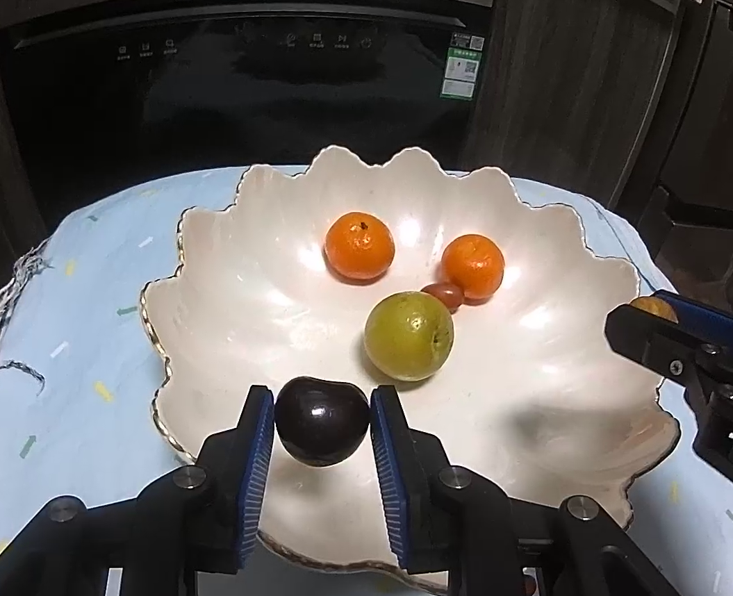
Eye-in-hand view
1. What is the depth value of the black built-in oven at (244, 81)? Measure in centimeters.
That's 41.6 centimeters.
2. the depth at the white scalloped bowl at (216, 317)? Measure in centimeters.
21.9 centimeters or so.
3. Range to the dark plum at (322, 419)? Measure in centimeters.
11.4 centimeters from the camera.
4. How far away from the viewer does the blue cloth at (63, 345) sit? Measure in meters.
Around 0.217 meters.
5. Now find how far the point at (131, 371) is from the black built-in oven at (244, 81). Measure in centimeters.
Approximately 34.9 centimeters.
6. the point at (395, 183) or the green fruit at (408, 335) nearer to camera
It looks like the green fruit at (408, 335) is nearer.
